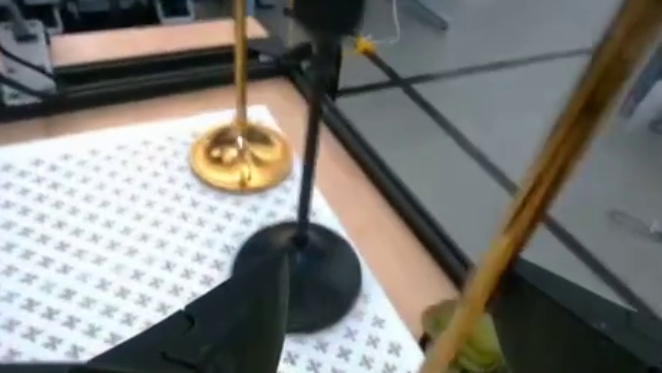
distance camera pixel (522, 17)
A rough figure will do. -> I'd estimate 10 feet.
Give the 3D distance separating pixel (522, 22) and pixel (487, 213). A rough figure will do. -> ~7 feet
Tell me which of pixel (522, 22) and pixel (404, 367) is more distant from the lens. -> Pixel (522, 22) is farther.
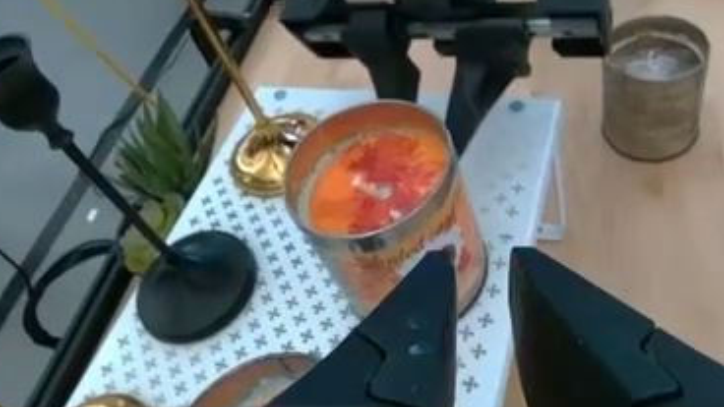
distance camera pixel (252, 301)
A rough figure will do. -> I'd estimate 1 foot.
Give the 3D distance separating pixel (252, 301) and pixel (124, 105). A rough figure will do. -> ~7 feet
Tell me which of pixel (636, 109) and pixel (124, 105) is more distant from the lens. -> Pixel (124, 105) is farther.
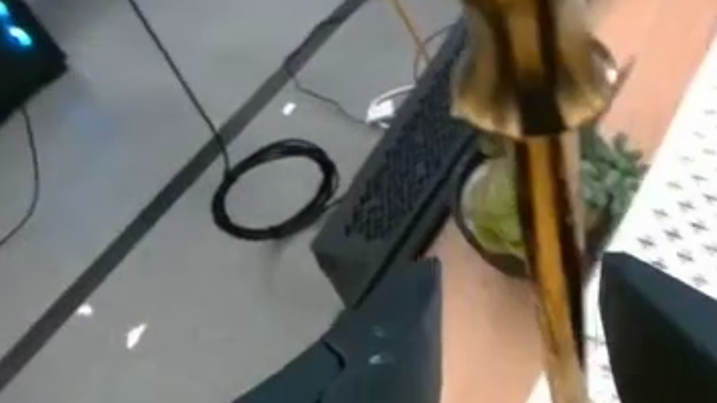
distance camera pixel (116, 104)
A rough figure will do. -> I'd estimate 7 feet.
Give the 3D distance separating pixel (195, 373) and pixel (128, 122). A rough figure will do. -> ~3 feet
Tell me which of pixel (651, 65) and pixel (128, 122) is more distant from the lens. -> Pixel (128, 122) is farther.
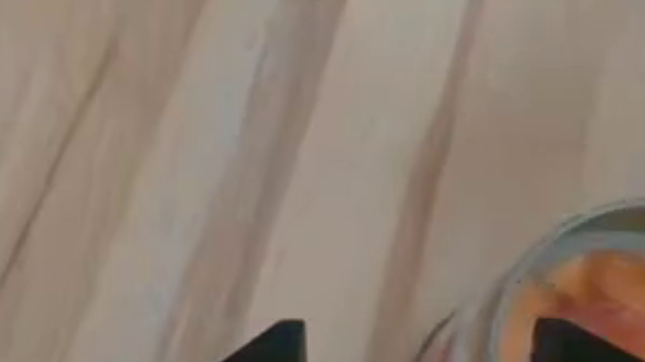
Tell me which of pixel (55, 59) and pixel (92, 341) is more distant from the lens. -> Pixel (55, 59) is farther.
